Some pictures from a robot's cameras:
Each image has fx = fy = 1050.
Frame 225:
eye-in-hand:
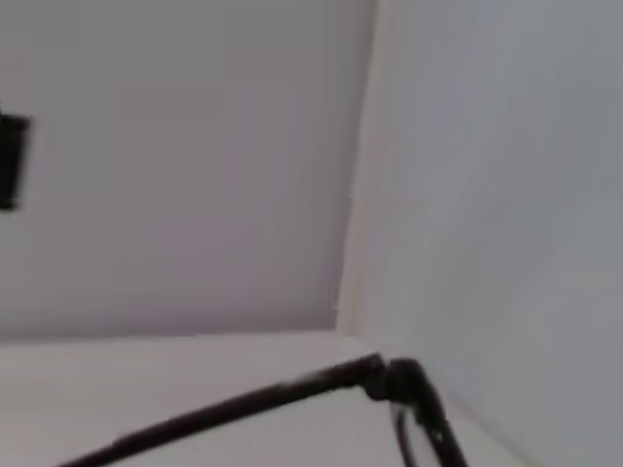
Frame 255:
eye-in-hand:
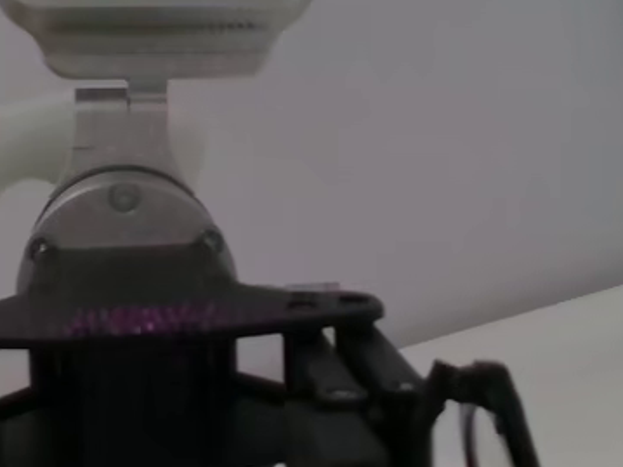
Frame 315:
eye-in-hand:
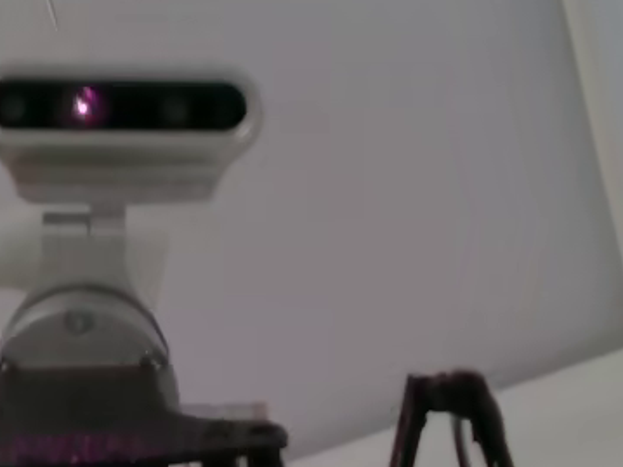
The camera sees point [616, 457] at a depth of 65.5 centimeters.
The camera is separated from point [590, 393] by 74.8 centimeters.
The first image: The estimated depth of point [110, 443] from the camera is 60.6 centimeters.
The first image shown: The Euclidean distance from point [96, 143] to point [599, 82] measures 34.0 centimeters.
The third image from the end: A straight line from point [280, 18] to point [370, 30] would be 7.6 centimeters long.
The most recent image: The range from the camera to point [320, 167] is 75.3 centimeters.
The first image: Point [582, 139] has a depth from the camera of 62.0 centimeters.
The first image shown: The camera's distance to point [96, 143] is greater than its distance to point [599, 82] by 12.5 centimeters.
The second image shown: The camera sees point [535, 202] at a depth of 76.6 centimeters.
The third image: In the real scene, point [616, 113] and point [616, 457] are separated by 24.8 centimeters, point to point.
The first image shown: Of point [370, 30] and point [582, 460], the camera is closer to point [582, 460].
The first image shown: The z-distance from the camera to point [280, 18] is 76.2 centimeters.
